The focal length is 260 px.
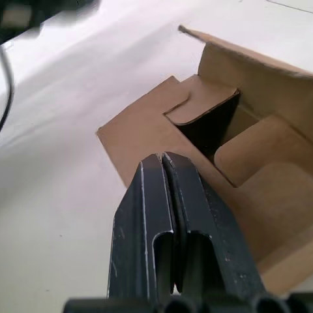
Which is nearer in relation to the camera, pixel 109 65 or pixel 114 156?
pixel 114 156

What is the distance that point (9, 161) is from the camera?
0.262m

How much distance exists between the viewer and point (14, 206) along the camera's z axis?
220 mm

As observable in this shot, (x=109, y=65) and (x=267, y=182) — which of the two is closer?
(x=267, y=182)

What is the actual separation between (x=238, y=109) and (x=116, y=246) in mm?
97

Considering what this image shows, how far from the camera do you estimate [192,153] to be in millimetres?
112

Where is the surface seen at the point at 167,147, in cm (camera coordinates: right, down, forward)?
(0.5, -0.4, 11.9)

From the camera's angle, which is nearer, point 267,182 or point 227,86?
point 267,182

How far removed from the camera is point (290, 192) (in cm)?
8.7

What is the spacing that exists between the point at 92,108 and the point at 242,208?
0.217 metres

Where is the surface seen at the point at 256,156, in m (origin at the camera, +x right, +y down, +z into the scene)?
(0.038, 0.000, 0.100)

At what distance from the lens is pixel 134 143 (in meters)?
0.128

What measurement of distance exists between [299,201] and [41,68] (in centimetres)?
39.8

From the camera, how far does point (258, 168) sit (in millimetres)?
97

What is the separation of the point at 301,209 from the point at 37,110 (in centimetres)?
30.1

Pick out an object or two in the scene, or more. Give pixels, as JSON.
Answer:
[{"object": "larger panel", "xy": [269, 84]}]

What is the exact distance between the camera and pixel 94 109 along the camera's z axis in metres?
0.267

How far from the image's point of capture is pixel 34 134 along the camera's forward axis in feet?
0.905
